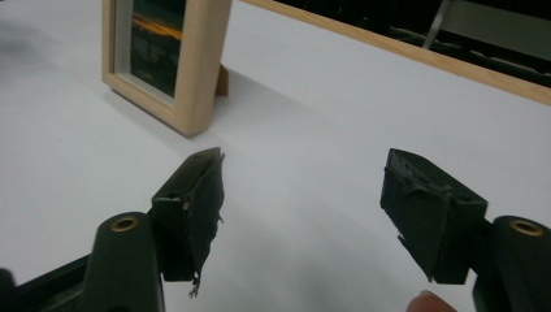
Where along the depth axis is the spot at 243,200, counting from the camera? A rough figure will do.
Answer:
20 cm
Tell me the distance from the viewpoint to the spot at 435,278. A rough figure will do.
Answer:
7 cm
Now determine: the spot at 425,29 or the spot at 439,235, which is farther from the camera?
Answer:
the spot at 425,29
